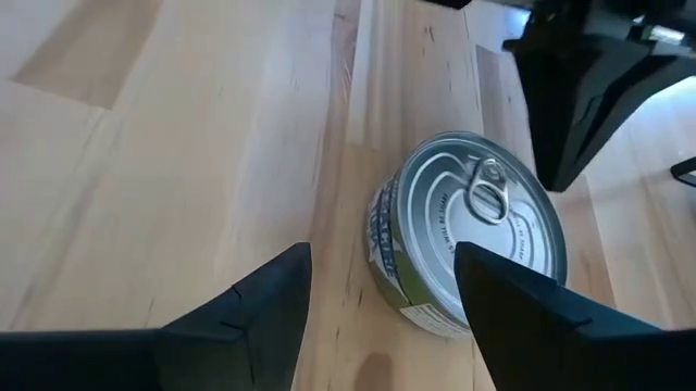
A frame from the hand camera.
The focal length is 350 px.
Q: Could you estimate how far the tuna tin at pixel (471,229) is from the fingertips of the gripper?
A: roughly 5.0cm
